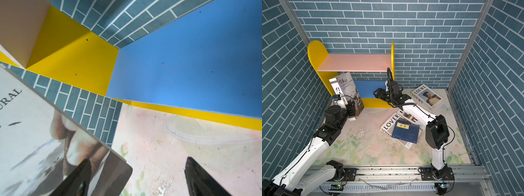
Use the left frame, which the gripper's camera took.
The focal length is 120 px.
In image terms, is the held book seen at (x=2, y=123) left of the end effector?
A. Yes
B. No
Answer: A
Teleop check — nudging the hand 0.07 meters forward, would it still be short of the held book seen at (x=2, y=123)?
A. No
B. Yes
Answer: A
